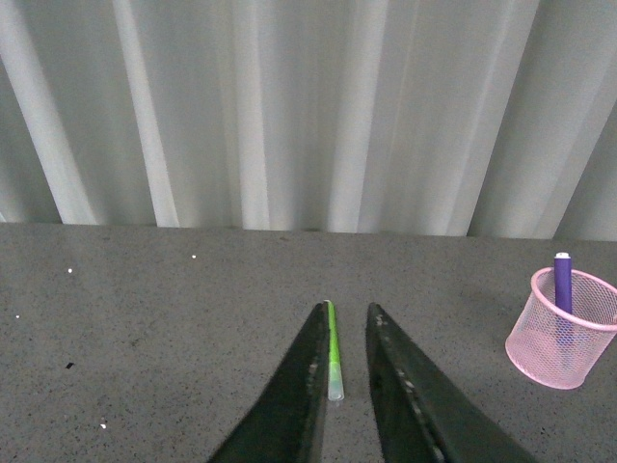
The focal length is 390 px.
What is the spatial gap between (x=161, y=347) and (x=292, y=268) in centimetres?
21.1

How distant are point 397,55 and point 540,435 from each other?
46.7 cm

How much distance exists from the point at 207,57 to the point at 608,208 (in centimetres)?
70.6

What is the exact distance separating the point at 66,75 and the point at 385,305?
21.07 inches

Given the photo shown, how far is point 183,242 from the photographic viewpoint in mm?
615

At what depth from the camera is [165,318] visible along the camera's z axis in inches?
18.30

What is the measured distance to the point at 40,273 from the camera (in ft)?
1.746

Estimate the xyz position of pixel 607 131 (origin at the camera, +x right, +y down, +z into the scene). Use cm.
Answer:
(46.2, -16.2, 58.7)

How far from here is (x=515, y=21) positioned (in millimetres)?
470

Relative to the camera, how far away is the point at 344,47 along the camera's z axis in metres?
0.514

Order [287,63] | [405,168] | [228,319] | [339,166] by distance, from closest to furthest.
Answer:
[228,319] < [287,63] < [339,166] < [405,168]

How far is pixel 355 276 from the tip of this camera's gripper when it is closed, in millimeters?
455

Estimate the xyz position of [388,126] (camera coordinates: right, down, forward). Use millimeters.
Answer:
(118, -162, 566)

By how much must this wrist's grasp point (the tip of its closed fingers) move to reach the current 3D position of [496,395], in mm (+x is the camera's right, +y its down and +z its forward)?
(185, 143, 292)

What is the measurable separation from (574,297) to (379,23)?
1.285ft

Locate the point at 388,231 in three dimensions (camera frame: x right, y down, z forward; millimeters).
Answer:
(147, -11, 700)

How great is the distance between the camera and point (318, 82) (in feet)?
1.832

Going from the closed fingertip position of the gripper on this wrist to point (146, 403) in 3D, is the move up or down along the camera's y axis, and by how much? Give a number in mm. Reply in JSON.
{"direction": "down", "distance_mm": 138}

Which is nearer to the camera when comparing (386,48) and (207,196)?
(386,48)

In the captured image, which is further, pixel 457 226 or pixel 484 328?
pixel 457 226

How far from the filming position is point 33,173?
0.633 meters

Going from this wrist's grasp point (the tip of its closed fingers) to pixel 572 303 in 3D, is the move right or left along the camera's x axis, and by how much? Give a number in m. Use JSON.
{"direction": "right", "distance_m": 0.272}

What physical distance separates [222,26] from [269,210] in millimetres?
272

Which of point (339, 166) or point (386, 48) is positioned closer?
point (386, 48)

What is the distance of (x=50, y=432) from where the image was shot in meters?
0.338

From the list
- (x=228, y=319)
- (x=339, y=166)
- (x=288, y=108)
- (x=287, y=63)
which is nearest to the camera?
(x=228, y=319)

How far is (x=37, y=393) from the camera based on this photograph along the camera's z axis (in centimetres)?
37.1
